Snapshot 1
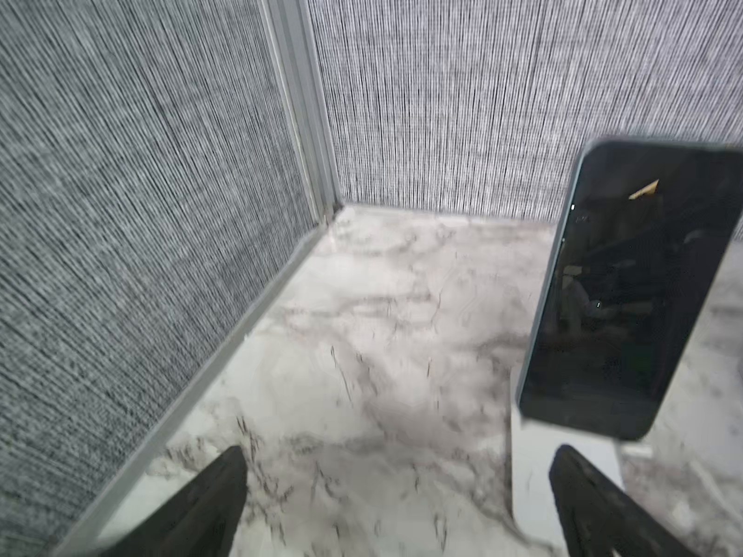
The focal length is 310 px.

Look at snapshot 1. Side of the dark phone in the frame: right.
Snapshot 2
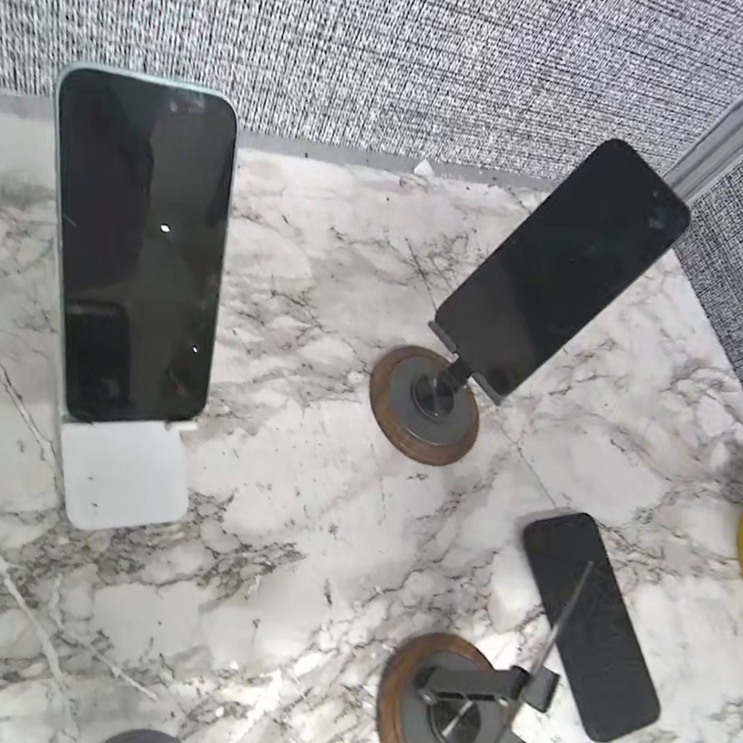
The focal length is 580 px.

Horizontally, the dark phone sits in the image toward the left.
